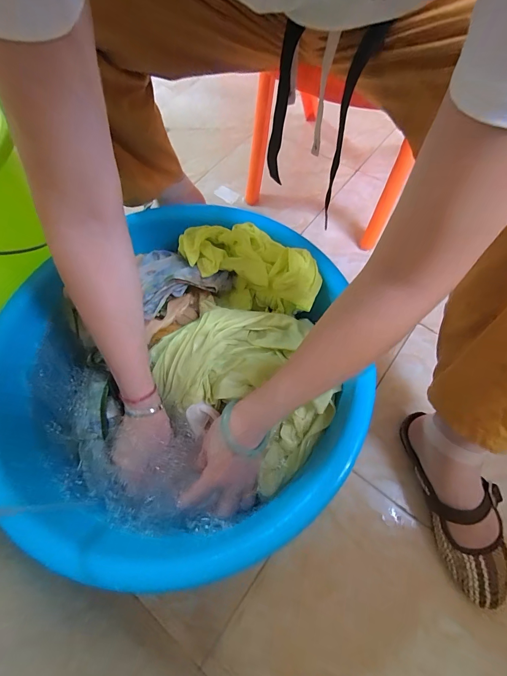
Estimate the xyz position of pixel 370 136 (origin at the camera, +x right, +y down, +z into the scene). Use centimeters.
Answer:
(30.0, -51.6, 81.8)

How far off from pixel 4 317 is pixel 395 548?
2.049 ft

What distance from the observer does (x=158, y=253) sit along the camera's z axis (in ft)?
1.582

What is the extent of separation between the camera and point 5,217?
1.331 ft

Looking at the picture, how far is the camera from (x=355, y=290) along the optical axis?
284 millimetres

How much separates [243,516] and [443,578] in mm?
289

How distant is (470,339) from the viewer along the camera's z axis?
321mm

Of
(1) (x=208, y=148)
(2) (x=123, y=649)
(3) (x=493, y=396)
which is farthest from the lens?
(1) (x=208, y=148)

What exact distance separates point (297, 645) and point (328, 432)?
11.07 inches

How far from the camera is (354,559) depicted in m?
0.446

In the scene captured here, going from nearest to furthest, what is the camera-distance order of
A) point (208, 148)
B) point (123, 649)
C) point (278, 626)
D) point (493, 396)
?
point (493, 396), point (123, 649), point (278, 626), point (208, 148)

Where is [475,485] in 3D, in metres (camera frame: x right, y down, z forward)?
(0.287, 0.190, 0.411)

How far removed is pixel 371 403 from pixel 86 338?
422mm

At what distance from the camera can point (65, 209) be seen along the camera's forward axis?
27.1 cm

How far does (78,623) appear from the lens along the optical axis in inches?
13.16

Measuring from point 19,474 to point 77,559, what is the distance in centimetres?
14.3

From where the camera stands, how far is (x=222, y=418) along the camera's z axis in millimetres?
364

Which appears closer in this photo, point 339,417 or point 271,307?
point 339,417

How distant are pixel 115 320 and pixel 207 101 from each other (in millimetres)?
842

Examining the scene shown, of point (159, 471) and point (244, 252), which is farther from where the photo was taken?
point (244, 252)

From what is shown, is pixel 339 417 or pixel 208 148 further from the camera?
pixel 208 148

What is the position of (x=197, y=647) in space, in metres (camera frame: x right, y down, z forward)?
(-0.072, 0.398, 0.409)

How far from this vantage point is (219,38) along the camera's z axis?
1.295ft
